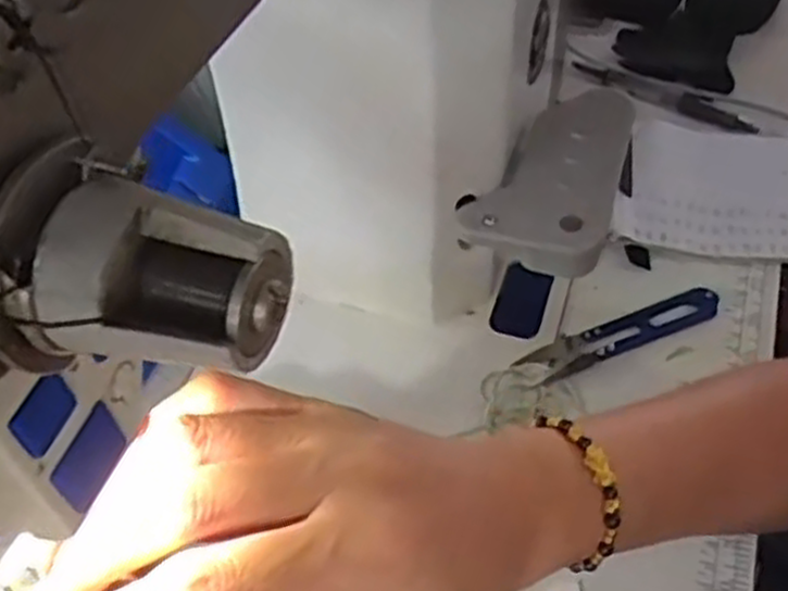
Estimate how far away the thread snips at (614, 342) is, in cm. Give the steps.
Opposite edges: (514, 366), (708, 289)
Physical size ~ 11.6 cm
Size in the image = sqrt((708 - 514)**2 + (366 - 289)**2) = 209 px
Focal length ~ 850 px
Distance = focal length * physical size / size in the image = 850 * 11.6 / 209 = 47.2 cm
